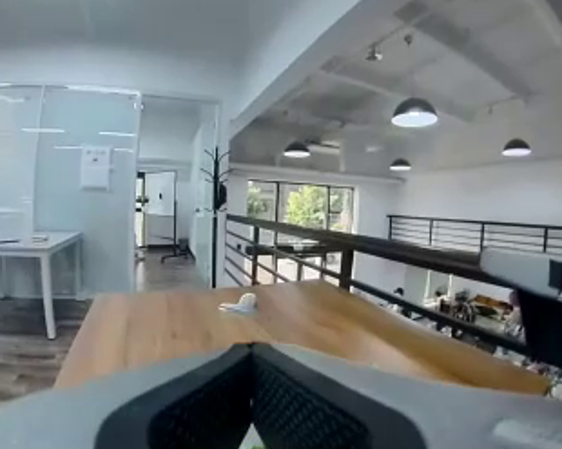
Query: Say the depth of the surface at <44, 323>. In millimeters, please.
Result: Depth: 1879 mm.
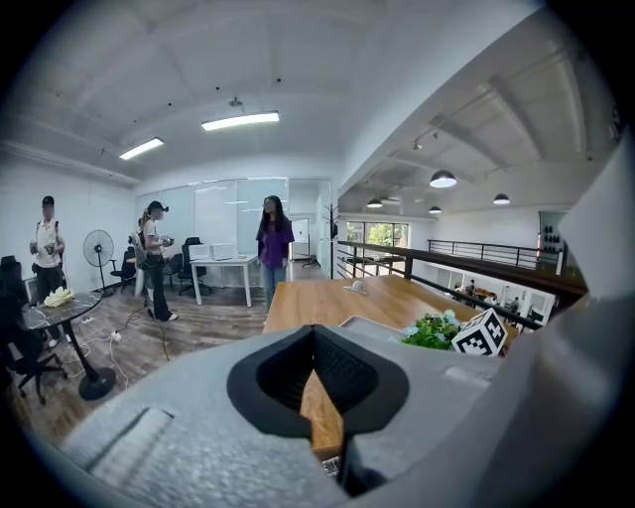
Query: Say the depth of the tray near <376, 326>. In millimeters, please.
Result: Depth: 514 mm.
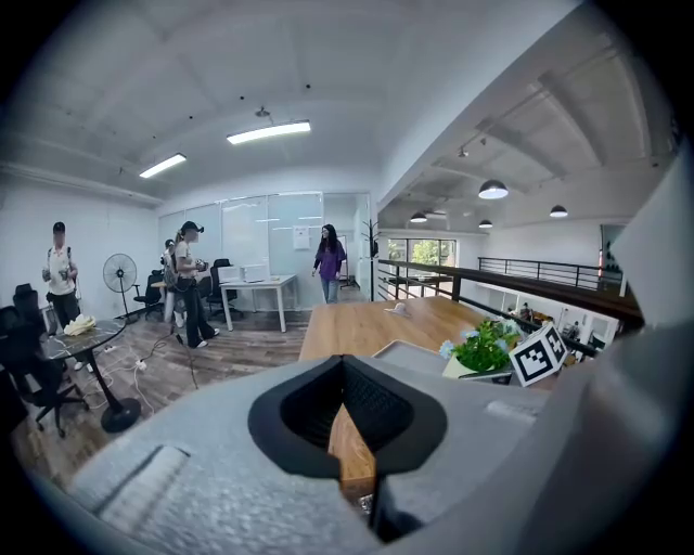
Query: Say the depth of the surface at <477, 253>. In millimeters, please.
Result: Depth: 5781 mm.
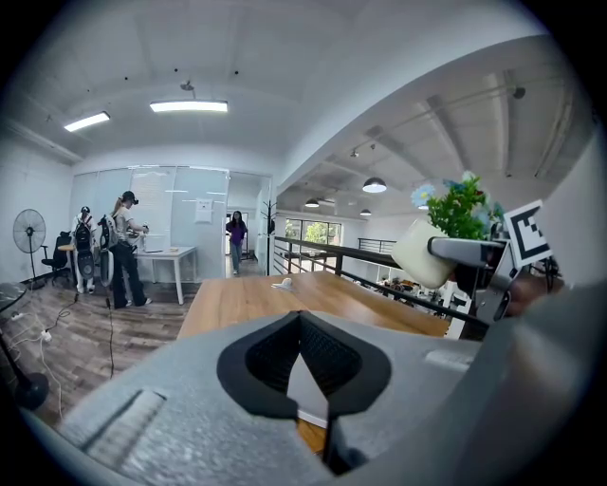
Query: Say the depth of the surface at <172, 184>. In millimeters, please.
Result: Depth: 2160 mm.
